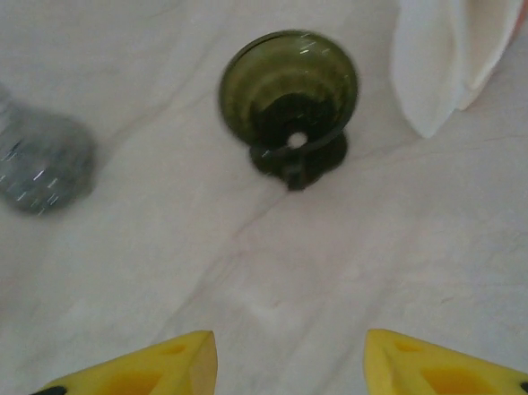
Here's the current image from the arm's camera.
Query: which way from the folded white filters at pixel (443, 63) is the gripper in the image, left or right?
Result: left
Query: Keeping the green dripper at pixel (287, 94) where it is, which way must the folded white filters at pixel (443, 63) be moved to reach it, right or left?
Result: left
